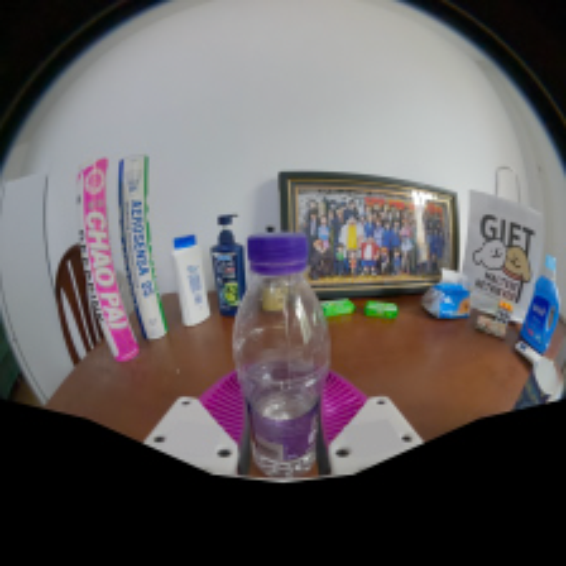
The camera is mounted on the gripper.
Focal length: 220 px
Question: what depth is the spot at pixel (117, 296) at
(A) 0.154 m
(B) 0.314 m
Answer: B

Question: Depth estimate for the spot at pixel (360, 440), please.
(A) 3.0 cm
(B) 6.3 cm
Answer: B

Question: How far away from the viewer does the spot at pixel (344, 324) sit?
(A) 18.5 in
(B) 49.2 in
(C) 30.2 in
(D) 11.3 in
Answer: A

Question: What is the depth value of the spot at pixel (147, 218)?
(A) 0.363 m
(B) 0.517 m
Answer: A

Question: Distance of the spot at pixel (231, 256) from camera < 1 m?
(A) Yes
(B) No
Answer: A

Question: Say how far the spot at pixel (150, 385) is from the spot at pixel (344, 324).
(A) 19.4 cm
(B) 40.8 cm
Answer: B

